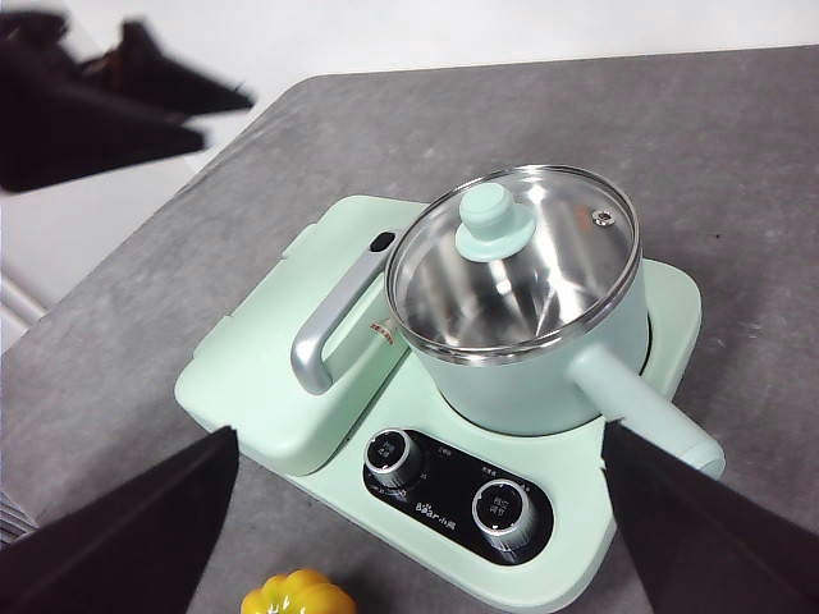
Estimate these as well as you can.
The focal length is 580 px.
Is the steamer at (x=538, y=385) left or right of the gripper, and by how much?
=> 6.5 cm to the right
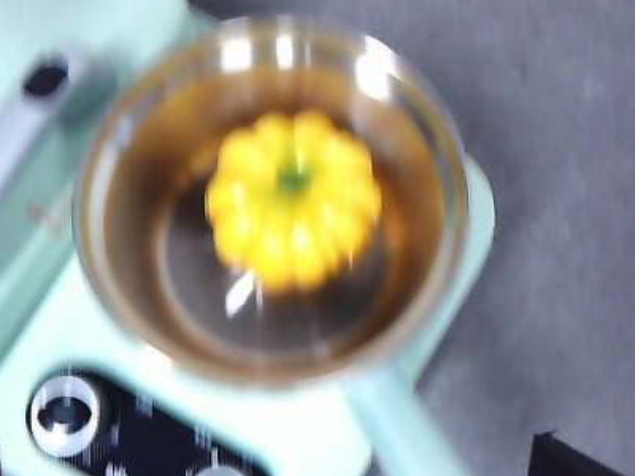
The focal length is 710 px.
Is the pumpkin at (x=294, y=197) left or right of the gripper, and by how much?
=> 1.3 cm to the right
